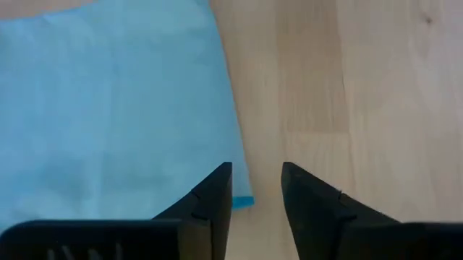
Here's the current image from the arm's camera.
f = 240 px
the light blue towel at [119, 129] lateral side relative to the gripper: left
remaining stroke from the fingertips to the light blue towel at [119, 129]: 2.3 inches
